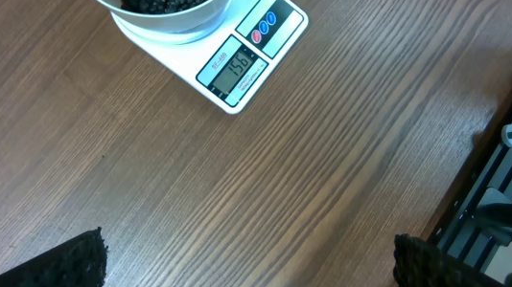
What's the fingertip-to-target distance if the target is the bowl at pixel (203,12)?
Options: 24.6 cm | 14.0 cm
24.6 cm
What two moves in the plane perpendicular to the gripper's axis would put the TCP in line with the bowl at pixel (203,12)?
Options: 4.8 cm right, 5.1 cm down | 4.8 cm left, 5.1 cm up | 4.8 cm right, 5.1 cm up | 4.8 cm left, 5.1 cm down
4.8 cm left, 5.1 cm up
